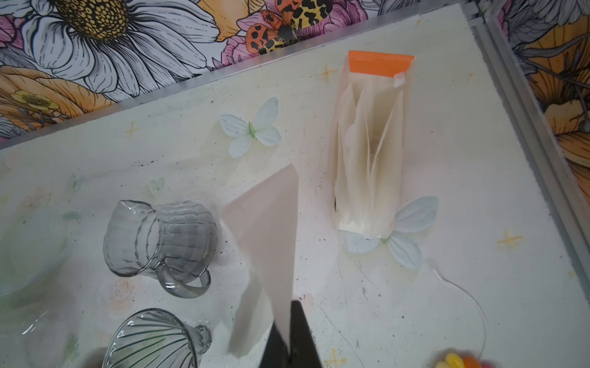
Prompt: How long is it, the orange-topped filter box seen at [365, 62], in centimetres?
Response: 4.7

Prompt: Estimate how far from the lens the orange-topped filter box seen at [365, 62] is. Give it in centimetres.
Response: 17.1

